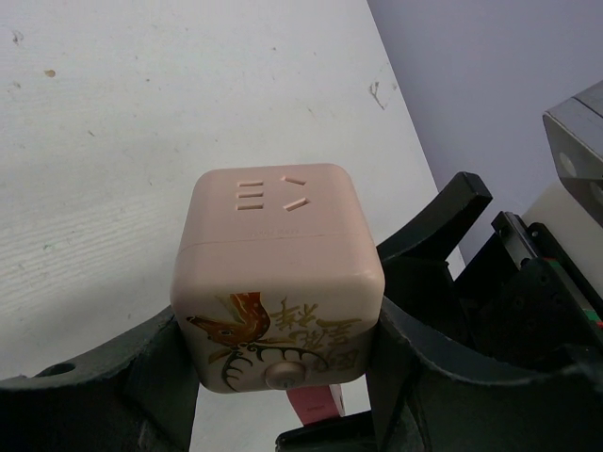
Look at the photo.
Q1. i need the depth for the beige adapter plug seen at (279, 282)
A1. 0.09m

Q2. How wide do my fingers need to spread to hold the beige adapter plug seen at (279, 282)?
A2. 0.05m

